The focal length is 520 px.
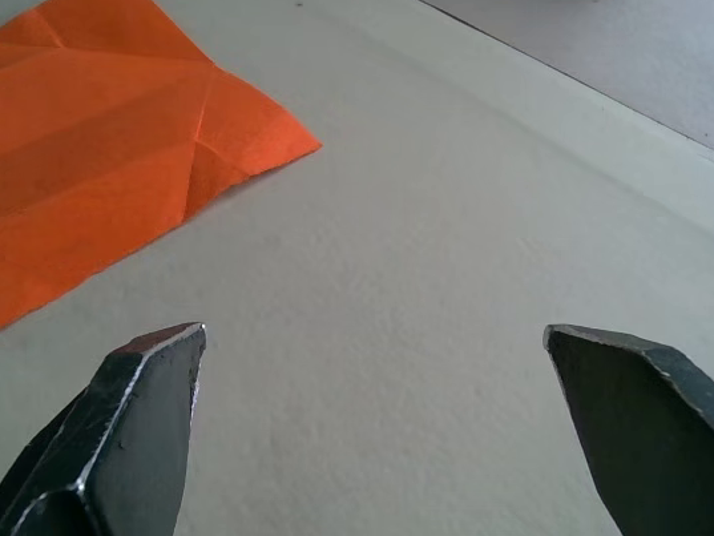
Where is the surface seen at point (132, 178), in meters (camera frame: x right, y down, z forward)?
(-0.078, -0.031, 0.179)

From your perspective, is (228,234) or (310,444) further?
(228,234)

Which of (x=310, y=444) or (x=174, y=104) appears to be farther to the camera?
(x=174, y=104)

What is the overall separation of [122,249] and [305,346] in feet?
0.219

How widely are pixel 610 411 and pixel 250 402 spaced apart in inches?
3.60

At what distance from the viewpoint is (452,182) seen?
20.0 centimetres

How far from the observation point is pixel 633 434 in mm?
77

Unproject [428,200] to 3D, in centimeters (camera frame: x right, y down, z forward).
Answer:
(2.6, -2.5, 19.3)

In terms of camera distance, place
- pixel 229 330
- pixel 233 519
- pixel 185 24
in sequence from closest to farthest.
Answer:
pixel 233 519
pixel 229 330
pixel 185 24

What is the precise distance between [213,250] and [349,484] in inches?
3.29

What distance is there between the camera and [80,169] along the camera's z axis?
179 mm

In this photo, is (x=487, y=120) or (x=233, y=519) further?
(x=487, y=120)

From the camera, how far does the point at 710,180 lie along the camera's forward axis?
0.709 feet

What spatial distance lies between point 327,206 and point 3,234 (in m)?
0.105

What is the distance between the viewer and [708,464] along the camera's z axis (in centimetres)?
6.3

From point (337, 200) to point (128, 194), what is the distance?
0.236 feet

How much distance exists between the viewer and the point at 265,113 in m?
0.205

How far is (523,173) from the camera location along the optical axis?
206mm

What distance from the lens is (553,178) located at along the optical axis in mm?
206

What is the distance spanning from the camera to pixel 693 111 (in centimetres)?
24.3

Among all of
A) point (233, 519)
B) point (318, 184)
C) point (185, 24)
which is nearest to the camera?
point (233, 519)

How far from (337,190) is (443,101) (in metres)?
0.072

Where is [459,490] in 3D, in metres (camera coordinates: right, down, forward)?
(0.027, 0.058, 0.135)
